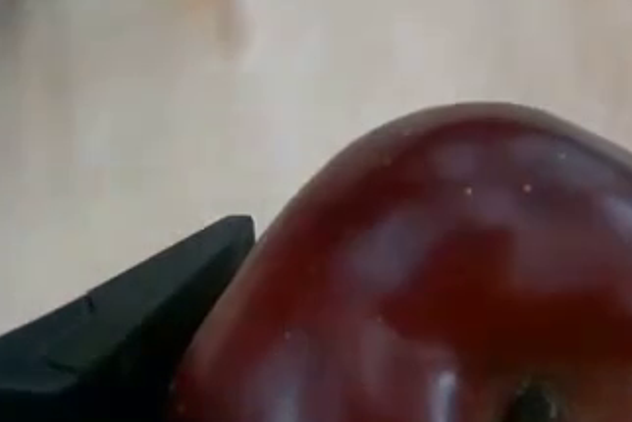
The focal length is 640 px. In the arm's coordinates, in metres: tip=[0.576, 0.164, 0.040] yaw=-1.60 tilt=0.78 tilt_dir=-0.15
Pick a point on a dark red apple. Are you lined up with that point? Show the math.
Dark red apple: at (501, 303)
Going straight down, the gripper lands at: (452, 245)
Gap right in the picture ≈ -0.005 m (as if seen from straight overhead; perspective puts the point's pixel right of the landing spot)
Gap up in the picture ≈ -0.017 m
Picture right, in the arm's axes = (cos(yaw), sin(yaw)) = (cos(-1.60), sin(-1.60)) = (-0.029, -1.000)
Picture up, in the arm's axes = (-sin(yaw), cos(yaw)) = (1.000, -0.029)
Move = gap right × picture right + gap up × picture up = -0.005 × (-0.029, -1.000) + (-0.017) × (1.000, -0.029) = (-0.017, 0.005) m
New position = tip + move = (0.576, 0.164) + (-0.017, 0.005) = (0.559, 0.169) m
Length of the move = √((-0.017)² + 0.005²) = 0.018 m
Lined up (within 0.02 m)? 0.018 < 0.02, so yes
